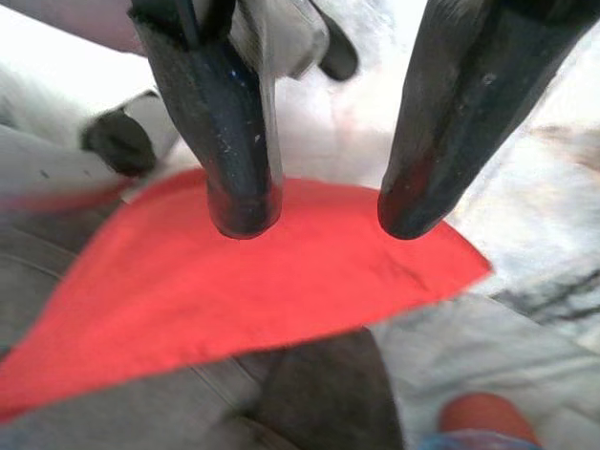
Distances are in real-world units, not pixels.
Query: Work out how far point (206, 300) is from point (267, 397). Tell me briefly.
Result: From point (206, 300) to point (267, 397) it is 24.8 cm.
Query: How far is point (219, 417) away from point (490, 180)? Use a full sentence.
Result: The segment joining point (219, 417) and point (490, 180) has a length of 60.1 cm.
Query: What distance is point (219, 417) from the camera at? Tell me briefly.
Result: The z-distance from the camera to point (219, 417) is 45.0 cm.
